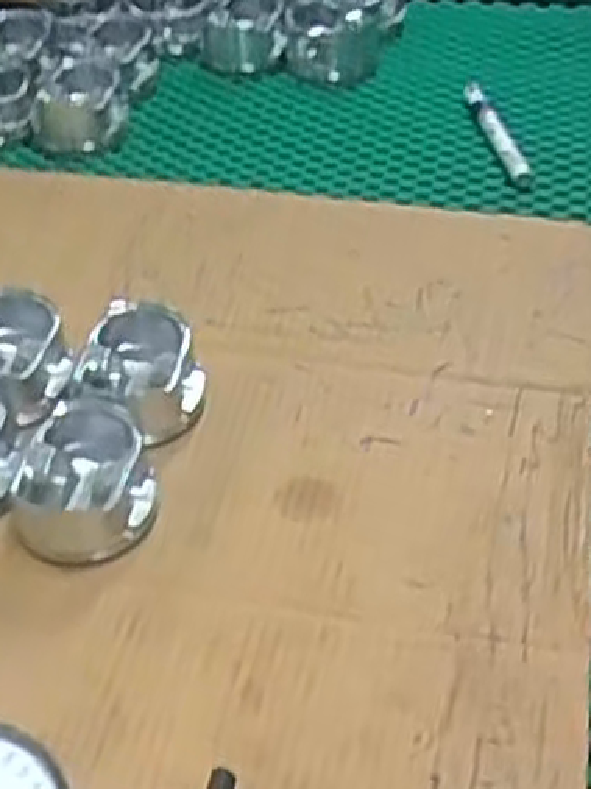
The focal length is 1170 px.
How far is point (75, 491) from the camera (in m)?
0.62
